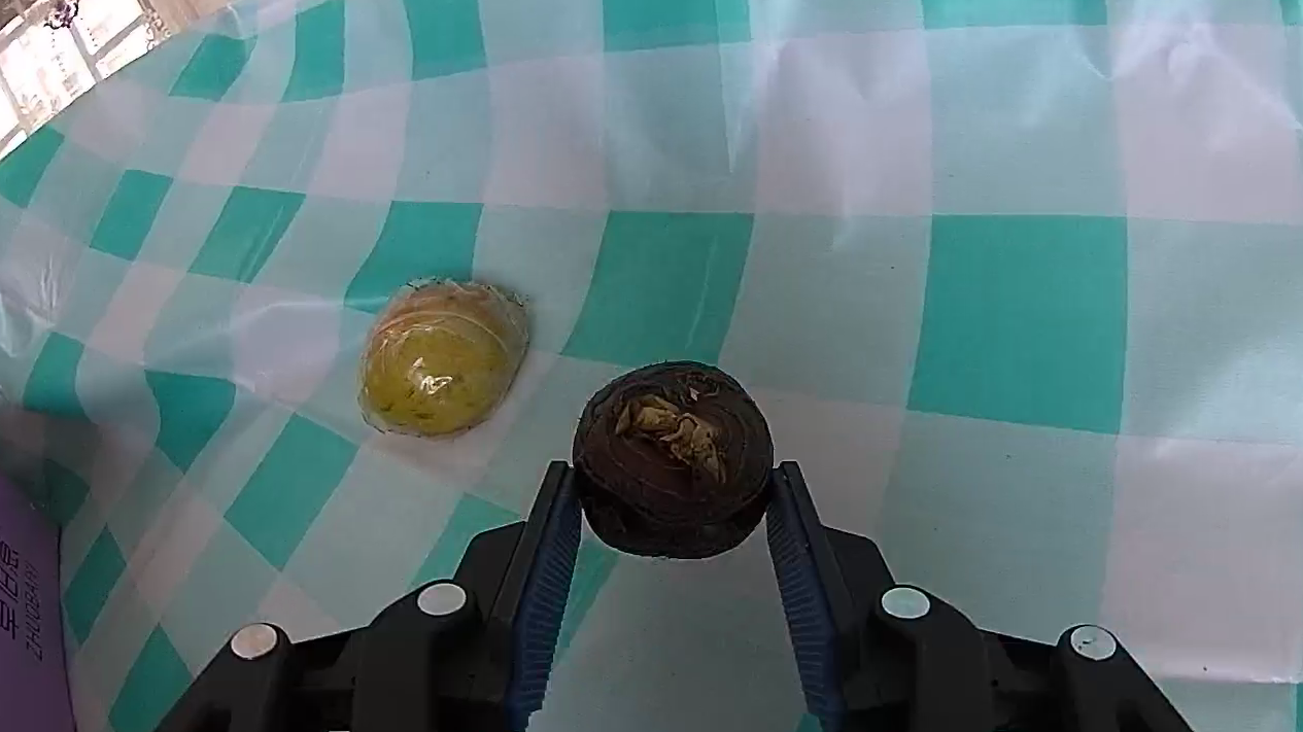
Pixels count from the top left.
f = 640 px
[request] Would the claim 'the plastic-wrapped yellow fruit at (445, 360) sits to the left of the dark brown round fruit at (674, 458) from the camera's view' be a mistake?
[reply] no
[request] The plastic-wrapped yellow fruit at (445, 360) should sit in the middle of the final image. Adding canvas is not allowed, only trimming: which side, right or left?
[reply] right
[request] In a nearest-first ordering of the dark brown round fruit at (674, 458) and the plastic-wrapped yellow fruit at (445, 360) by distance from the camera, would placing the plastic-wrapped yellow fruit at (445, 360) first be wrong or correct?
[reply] wrong
